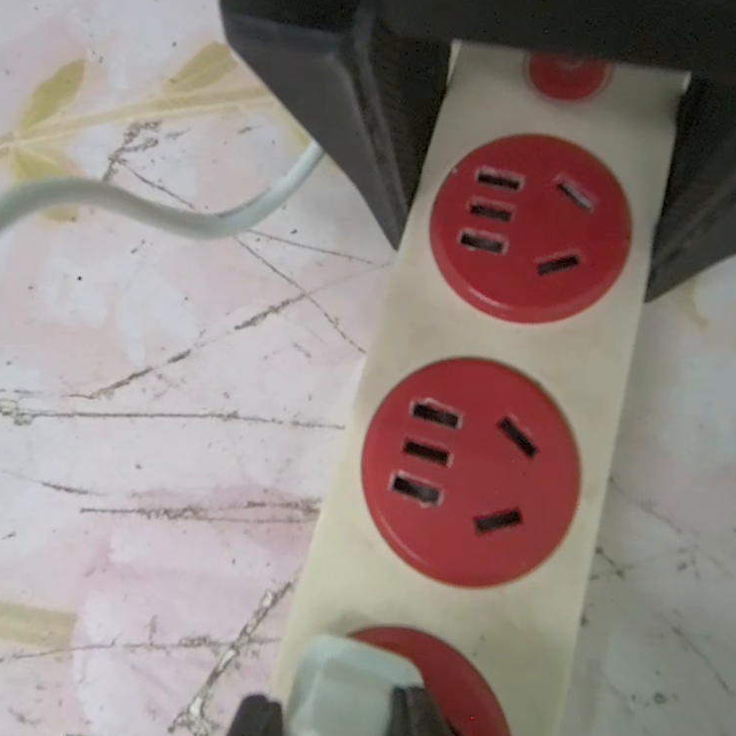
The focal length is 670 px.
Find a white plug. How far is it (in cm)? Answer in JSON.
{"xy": [346, 683], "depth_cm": 9.8}
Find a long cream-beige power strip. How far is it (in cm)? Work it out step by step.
Pixel: (510, 624)
Edge pixels: (347, 430), (607, 479)
Span in the image = √((607 - 347)² + (479 - 430)²) = 265 px
True span ≈ 4.7 cm
Depth = focal length · true span / span in the image = 670 · 4.7 / 265 = 11.9 cm
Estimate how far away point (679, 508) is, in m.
0.140
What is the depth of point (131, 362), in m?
0.172
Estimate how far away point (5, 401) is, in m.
0.174
